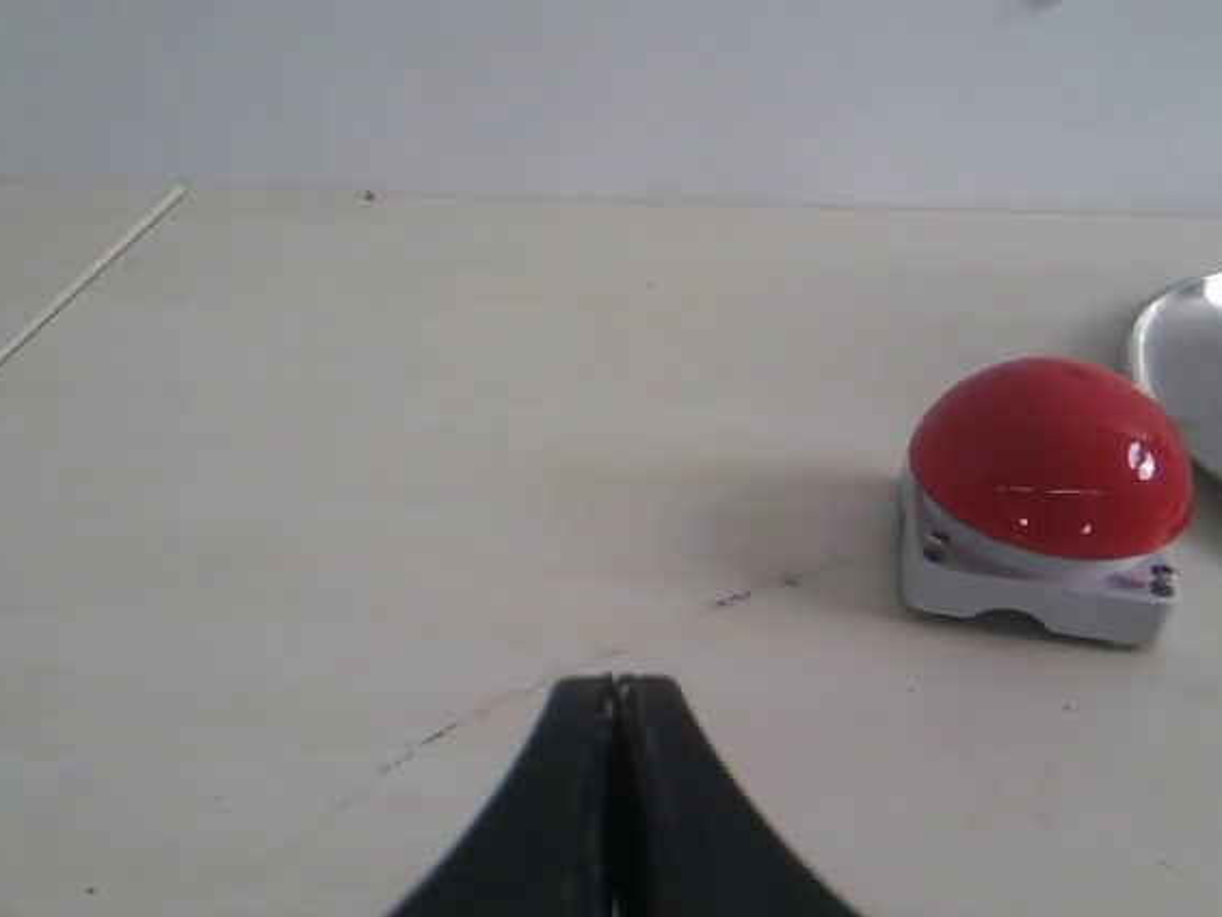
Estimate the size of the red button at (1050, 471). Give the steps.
Physical span ≈ 8.6 cm
Endpoints: (1027, 615), (1069, 359)
Apparent span = √((1069 − 1027)² + (615 − 359)²) = 259 px
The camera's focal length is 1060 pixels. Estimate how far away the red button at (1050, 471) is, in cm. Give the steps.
Depth = focal length × physical span ÷ apparent span = 1060 × 8.6 ÷ 259 = 35.2 cm
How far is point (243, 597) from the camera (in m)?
0.387
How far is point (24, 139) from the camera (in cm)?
69.6
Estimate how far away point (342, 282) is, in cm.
59.0
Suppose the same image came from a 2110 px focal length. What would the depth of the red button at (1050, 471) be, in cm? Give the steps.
Depth = focal length × physical span ÷ apparent span = 2110 × 8.6 ÷ 259 = 70.1 cm
